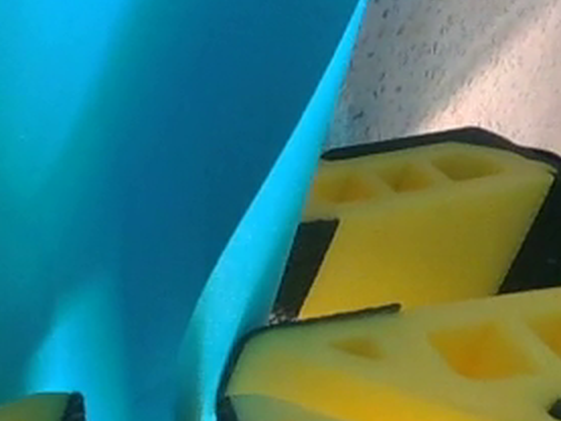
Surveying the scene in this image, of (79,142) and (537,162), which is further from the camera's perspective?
(537,162)

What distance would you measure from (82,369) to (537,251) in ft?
0.287

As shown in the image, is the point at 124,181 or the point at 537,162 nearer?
the point at 124,181

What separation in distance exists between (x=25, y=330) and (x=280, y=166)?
3.8 cm

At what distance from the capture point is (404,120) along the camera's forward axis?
210mm

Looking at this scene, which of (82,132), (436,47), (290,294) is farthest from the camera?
(436,47)

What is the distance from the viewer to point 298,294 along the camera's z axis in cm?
13.4

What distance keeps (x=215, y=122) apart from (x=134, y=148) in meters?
0.012

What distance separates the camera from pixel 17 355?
9.0 centimetres

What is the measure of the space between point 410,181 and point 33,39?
0.087 m

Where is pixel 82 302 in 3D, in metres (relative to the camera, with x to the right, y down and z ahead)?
(-0.025, 0.012, 0.097)

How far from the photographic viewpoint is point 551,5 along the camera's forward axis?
33.0 centimetres

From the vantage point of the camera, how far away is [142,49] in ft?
0.291

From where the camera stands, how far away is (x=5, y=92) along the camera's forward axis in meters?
0.075

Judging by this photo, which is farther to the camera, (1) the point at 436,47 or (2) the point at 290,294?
(1) the point at 436,47

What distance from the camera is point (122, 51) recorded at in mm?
86

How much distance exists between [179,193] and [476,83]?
18.3 centimetres

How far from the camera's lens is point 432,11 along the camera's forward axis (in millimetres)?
198

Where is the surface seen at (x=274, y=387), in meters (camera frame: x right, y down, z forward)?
(-0.001, 0.022, 0.100)

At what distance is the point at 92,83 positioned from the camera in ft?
0.277

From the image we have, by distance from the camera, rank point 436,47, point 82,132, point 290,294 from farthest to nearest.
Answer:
point 436,47
point 290,294
point 82,132

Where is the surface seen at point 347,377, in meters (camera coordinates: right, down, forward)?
(0.007, 0.019, 0.097)
